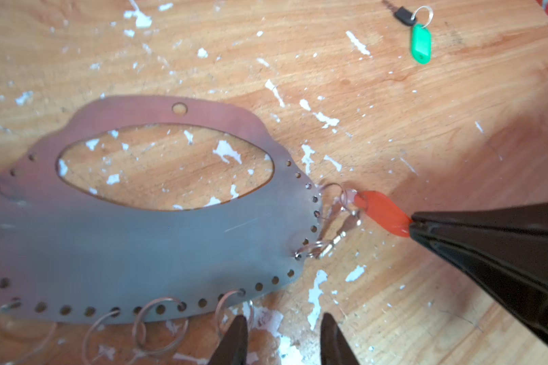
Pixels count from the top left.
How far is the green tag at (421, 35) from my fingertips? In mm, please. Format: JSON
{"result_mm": 285}

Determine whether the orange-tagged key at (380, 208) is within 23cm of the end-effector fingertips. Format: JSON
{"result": true}

